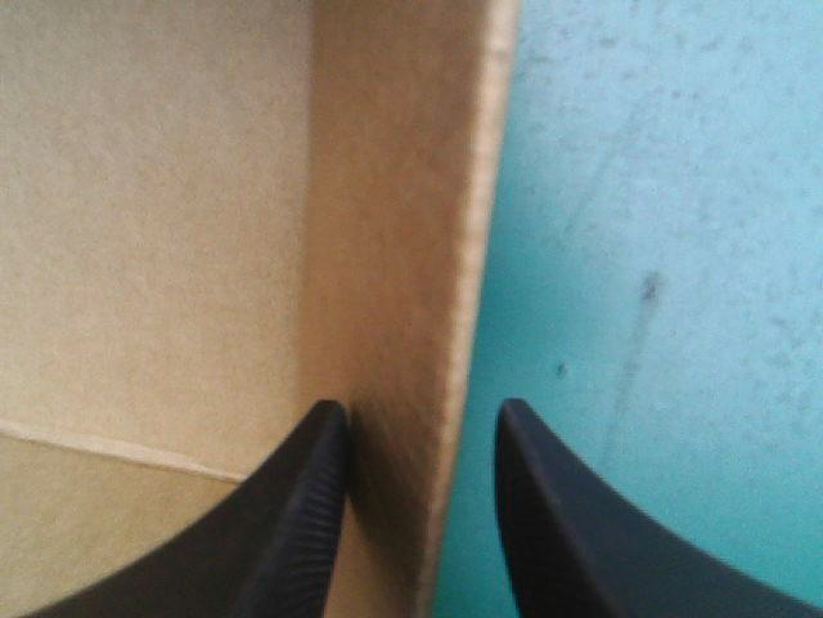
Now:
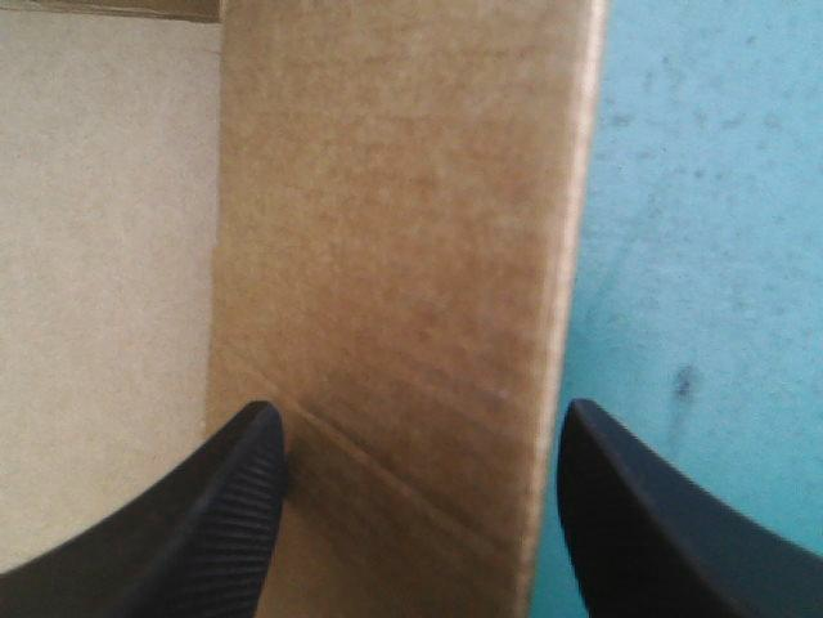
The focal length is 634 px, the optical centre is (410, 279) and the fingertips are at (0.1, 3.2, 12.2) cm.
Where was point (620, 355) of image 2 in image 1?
[594, 262]
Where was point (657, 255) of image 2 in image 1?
[634, 169]
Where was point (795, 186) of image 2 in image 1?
[763, 107]
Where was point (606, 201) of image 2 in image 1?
[590, 118]
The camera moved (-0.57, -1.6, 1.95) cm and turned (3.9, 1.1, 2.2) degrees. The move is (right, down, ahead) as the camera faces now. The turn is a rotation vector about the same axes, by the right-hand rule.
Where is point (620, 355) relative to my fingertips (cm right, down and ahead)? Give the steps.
Same point in image 1: (594, 262)
Lens distortion: small
With the camera's turn undone = (594, 262) rotated by (-3.9, -1.1, -2.2) degrees = (581, 298)
Parallax in y = 298 - 355 = -57 px
Pixels from centre = 298 - 279 = 19 px
Depth = (focal length × move down - pixels from centre × move ahead) / parallax = (634 × (-1.6) - 19 × 1.95) / (-57) = (-1014.4 - 37.05) / (-57) = -1051.45 / (-57) = 18.4 cm
Right of the camera = (x - centre x) × depth / focal length = (620 - 410) × 18.4 / 634 = 6.1 cm
Down from the camera = (y - centre y) × depth / focal length = (355 - 279) × 18.4 / 634 = 2.2 cm
Offset = (right, down, depth) - fingertips = (6.1, 2.2, 18.4) - (0.1, 3.2, 12.2) = (6.0, -1.0, 6.2) cm
If I closed now, would that point be between the fingertips? no
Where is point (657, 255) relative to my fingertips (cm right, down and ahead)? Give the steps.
Same point in image 1: (634, 169)
Lens distortion: small
With the camera's turn undone = (634, 169) rotated by (-3.9, -1.1, -2.2) degrees = (615, 205)
Parallax in y = 205 - 255 = -50 px
Pixels from centre = 205 - 279 = -74 px
Depth = (focal length × move down - pixels from centre × move ahead) / parallax = (634 × (-1.6) - (-74) × 1.95) / (-50) = (-1014.4 - (-144.3)) / (-50) = -870.1 / (-50) = 17.4 cm
Right of the camera = (x - centre x) × depth / focal length = (657 - 410) × 17.4 / 634 = 6.8 cm
Down from the camera = (y - centre y) × depth / focal length = (255 - 279) × 17.4 / 634 = -0.7 cm
Offset = (right, down, depth) - fingertips = (6.8, -0.7, 17.4) - (0.1, 3.2, 12.2) = (6.7, -3.9, 5.2) cm
If I closed now, would that point be between the fingertips? no
